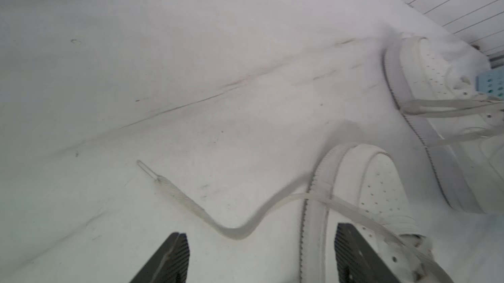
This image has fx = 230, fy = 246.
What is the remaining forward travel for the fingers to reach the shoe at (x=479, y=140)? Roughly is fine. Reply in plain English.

The along-axis distance from the fingertips to the shoe at (x=479, y=140) works out to 0.18 m.

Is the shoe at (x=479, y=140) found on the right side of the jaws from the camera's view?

yes

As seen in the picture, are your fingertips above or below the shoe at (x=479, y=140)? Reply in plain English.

In the picture, the fingertips are below the shoe at (x=479, y=140).

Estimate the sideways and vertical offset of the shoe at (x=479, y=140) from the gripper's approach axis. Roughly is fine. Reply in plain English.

To line the gripper up with the shoe at (x=479, y=140) in its own frame, it should move 0.29 m to the right and 0.07 m down.

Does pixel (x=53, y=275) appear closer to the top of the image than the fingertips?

No.

